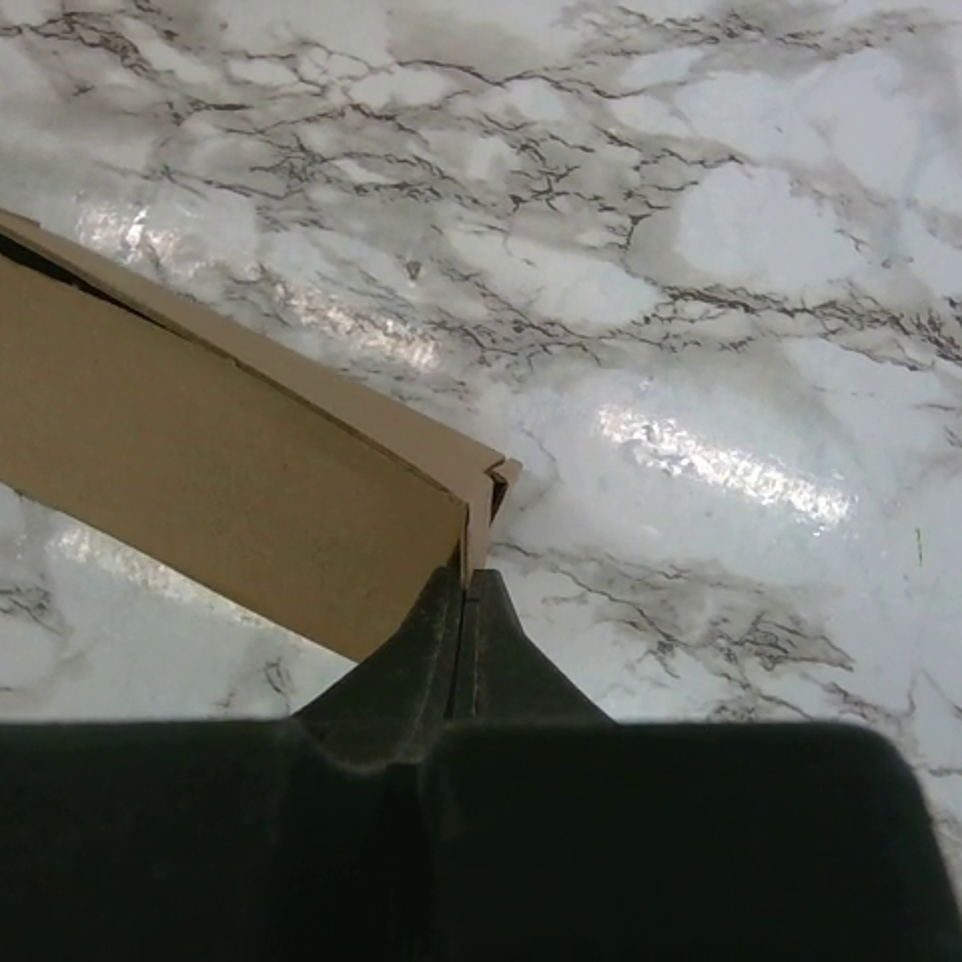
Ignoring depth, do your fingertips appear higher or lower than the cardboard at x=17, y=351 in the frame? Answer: In the frame, the fingertips appear lower than the cardboard at x=17, y=351.
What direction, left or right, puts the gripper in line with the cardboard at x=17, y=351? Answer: Left, as far as I can tell.
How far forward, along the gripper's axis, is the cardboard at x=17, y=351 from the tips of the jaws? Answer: Estimated 5.3 cm.
